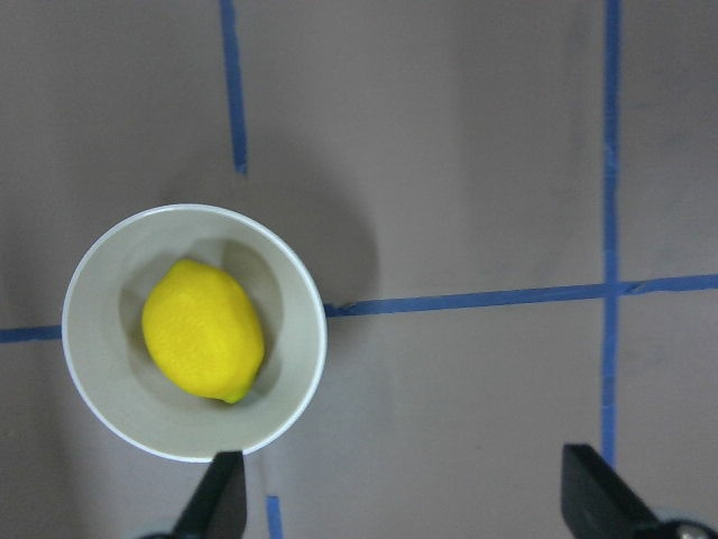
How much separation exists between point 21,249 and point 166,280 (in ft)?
0.420

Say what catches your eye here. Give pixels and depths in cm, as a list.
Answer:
- bowl (99, 329): 31.5 cm

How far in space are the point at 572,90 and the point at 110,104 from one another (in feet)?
0.985

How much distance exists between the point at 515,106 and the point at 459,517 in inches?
11.57

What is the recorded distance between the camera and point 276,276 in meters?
0.351

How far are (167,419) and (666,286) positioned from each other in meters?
0.339

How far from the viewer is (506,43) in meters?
0.330

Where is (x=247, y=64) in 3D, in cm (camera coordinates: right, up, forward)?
(-7.3, 13.2, 33.6)

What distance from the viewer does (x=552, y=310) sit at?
35.8cm

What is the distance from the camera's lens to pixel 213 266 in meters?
0.358

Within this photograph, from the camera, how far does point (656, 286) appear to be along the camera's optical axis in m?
0.354

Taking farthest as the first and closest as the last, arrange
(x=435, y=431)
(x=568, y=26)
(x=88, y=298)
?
(x=435, y=431)
(x=568, y=26)
(x=88, y=298)

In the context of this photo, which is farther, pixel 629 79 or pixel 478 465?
pixel 478 465

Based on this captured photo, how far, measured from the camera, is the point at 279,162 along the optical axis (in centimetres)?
34.6

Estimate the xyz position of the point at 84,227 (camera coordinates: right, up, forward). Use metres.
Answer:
(-0.189, 0.029, 0.356)

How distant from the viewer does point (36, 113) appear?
344mm

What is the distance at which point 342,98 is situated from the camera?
13.31 inches

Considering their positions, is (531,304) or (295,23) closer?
(295,23)
